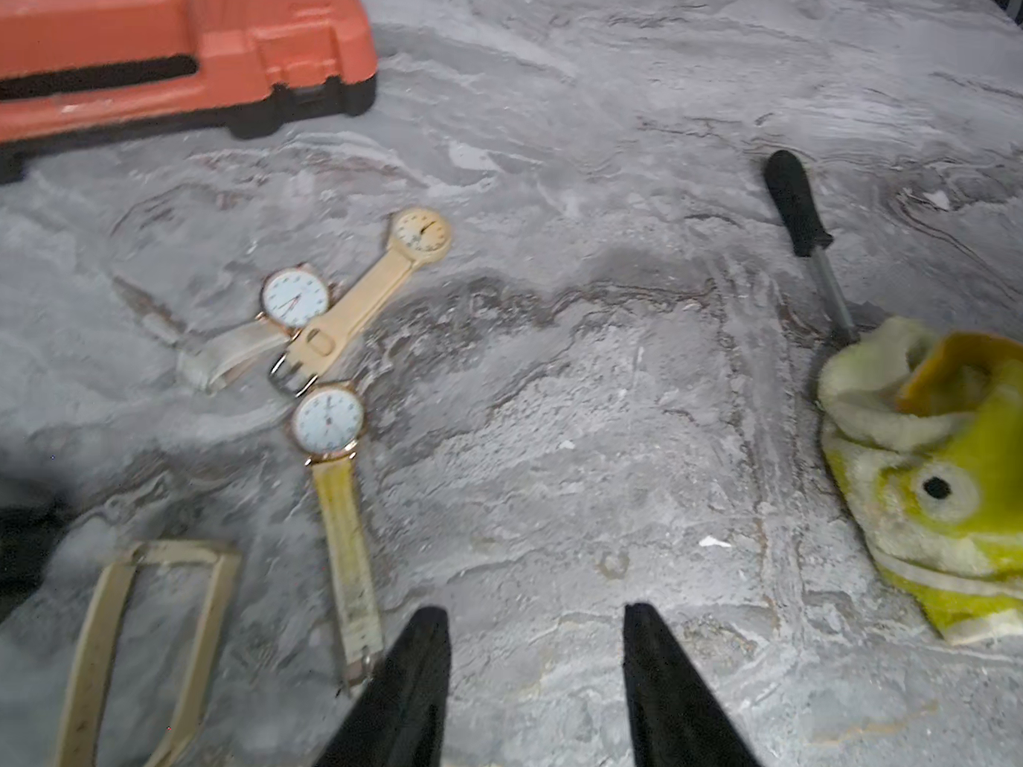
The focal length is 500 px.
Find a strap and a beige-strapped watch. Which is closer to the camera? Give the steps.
Strap: at (212, 366), depth ≈ 22.3 cm
Beige-strapped watch: at (420, 233), depth ≈ 27.0 cm
Depths: 22.3 < 27.0
Closer to the camera: strap
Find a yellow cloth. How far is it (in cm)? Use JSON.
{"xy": [1001, 456], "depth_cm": 20.8}
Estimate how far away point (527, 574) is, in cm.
21.7
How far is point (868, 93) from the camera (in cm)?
43.6
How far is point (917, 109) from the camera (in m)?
0.44
